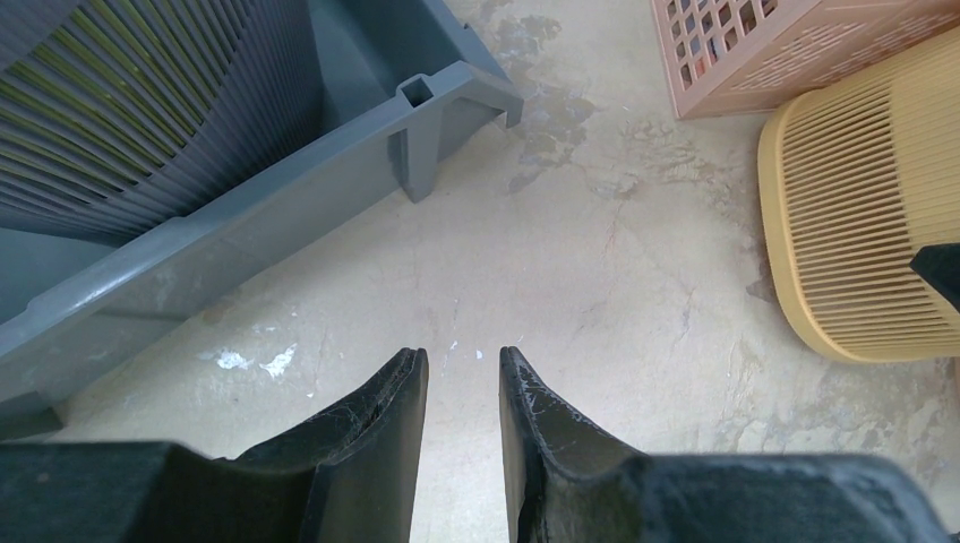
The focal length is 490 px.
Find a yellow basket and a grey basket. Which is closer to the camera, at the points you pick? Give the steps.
Yellow basket: pixel (862, 140), depth: about 33.3 cm
Grey basket: pixel (161, 91), depth: about 15.8 cm
Depths: 15.8 < 33.3
Closer to the camera: grey basket
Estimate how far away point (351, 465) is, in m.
0.066
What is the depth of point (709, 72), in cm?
40.0
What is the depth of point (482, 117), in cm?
35.1
